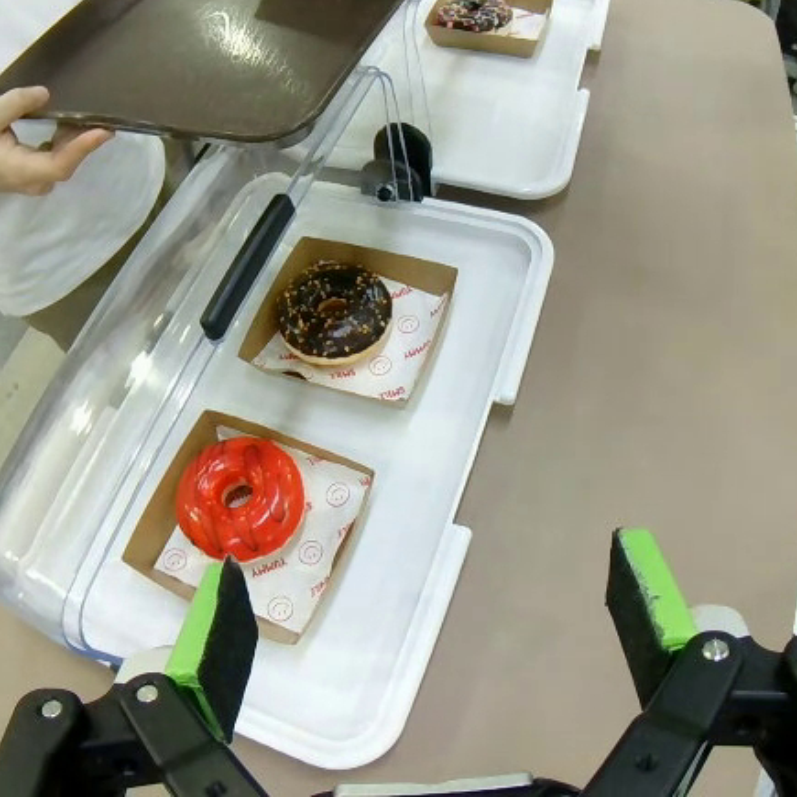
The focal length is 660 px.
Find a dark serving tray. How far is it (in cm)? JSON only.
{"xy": [220, 41], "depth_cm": 40.8}
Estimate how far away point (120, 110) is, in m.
0.39
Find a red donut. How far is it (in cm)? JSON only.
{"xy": [250, 530], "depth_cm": 43.0}
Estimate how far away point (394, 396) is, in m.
0.51
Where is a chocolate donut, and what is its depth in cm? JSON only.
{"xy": [336, 306], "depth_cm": 52.6}
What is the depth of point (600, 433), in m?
0.48
